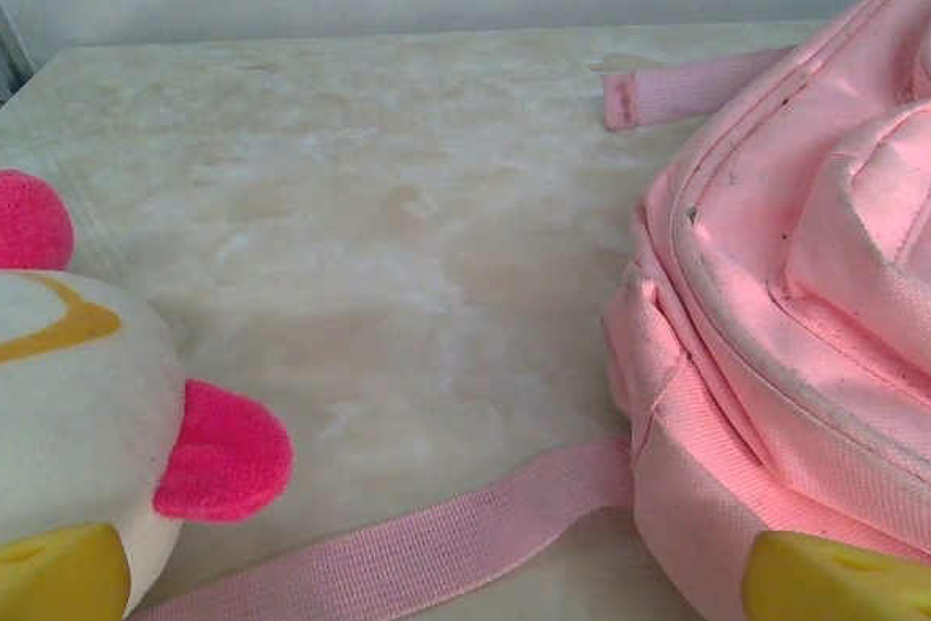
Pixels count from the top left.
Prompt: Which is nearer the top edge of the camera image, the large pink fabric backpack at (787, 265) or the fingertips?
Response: The large pink fabric backpack at (787, 265)

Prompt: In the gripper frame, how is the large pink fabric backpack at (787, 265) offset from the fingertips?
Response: Right 8.0 centimetres / up 2.4 centimetres / forward 6.4 centimetres

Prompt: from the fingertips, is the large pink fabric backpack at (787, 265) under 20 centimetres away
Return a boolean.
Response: True

